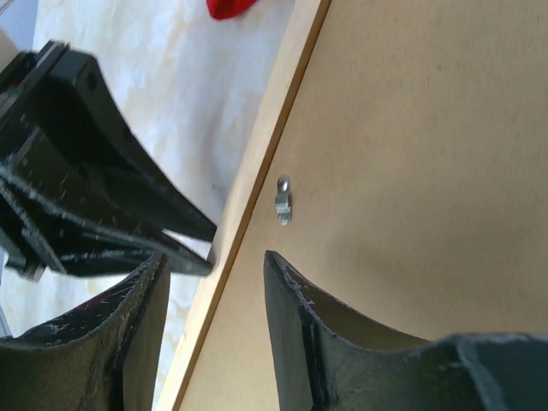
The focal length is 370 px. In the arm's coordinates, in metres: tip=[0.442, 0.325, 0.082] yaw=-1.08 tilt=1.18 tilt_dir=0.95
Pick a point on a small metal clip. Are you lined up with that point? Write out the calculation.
Small metal clip: pixel (282, 201)
Spot straight below the gripper: (291, 257)
Error right in the picture ≈ -0.002 m
Error up in the picture ≈ 0.027 m
Picture right, in the arm's axes = (cos(yaw), sin(yaw)) = (cos(-1.08), sin(-1.08)) = (0.471, -0.882)
Picture up, in the arm's axes = (-sin(yaw), cos(yaw)) = (0.882, 0.471)
Move = error right × picture right + error up × picture up = -0.002 × (0.471, -0.882) + 0.027 × (0.882, 0.471) = (0.023, 0.014) m
New position = tip + move = (0.442, 0.325) + (0.023, 0.014) = (0.465, 0.339) m
Length of the move = √(0.023² + 0.014²) = 0.027 m
Lined up (within 0.02 m)? 0.027 ≥ 0.02, so no
